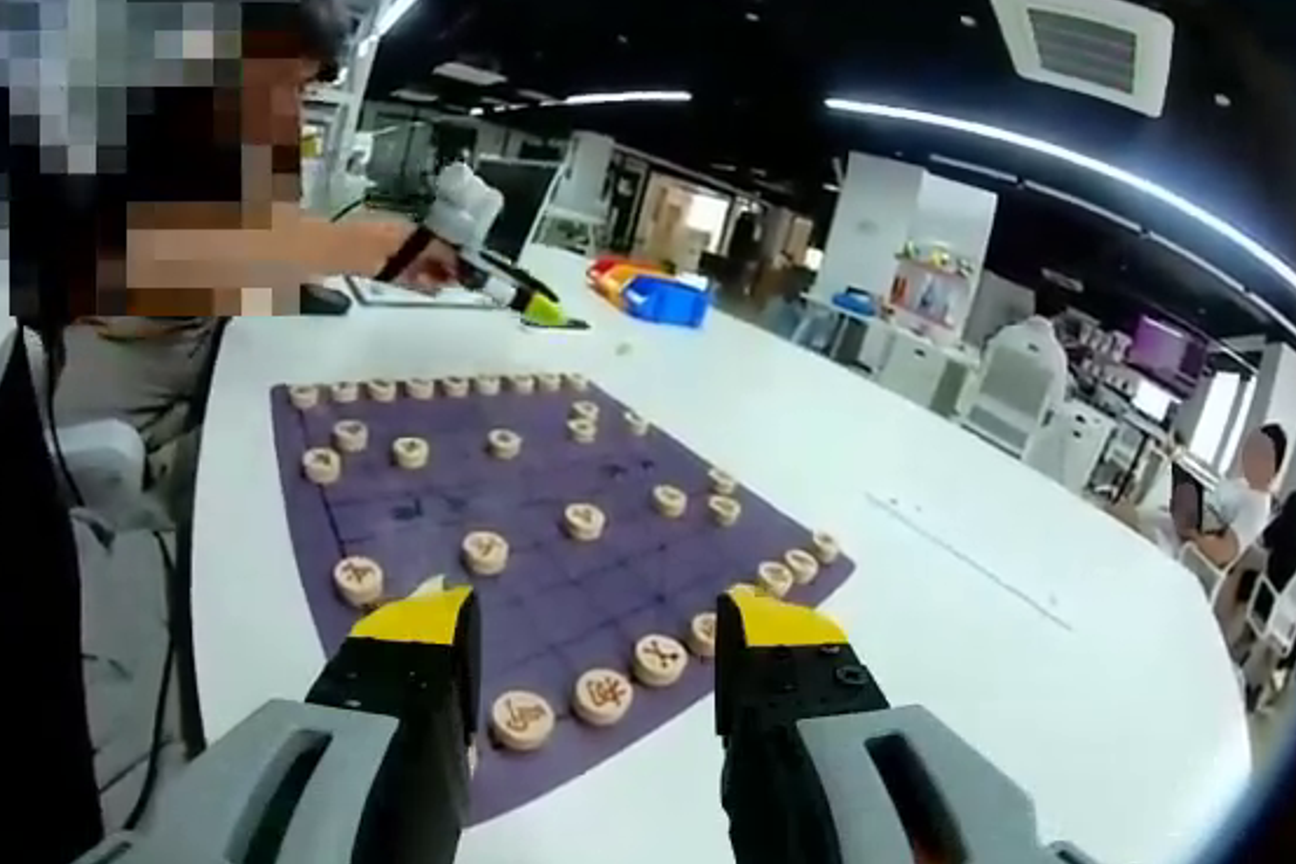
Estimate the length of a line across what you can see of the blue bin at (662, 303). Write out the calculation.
True span ≈ 18.2 cm
Opposite edges: (621, 296), (705, 307)
Apparent span = √((705 − 621)² + (307 − 296)²) = 85 px
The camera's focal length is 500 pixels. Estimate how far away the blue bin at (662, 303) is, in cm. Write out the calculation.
Depth = focal length × true span ÷ apparent span = 500 × 18.2 ÷ 85 = 107.1 cm
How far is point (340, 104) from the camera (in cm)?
174.9
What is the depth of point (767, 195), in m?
5.322
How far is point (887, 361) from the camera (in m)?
2.850
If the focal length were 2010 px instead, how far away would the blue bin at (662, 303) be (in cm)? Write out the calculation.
Depth = focal length × true span ÷ apparent span = 2010 × 18.2 ÷ 85 = 430.4 cm
